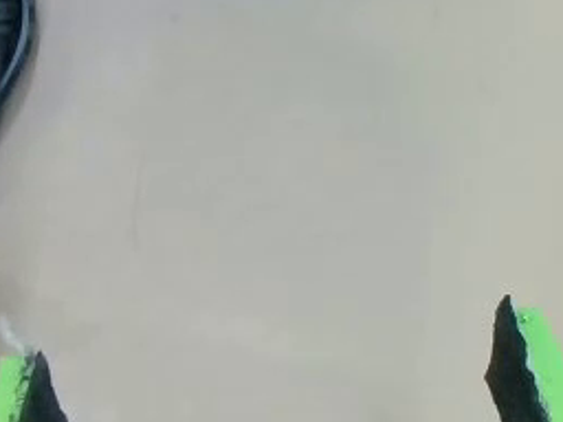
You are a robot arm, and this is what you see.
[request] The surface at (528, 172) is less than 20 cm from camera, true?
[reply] no
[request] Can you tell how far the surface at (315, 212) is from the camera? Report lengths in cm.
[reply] 29.6
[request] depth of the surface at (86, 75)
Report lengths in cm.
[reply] 28.9
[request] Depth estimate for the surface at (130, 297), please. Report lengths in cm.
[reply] 29.5
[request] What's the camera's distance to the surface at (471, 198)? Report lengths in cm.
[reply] 29.8
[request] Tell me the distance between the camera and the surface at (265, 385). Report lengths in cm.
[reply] 29.9
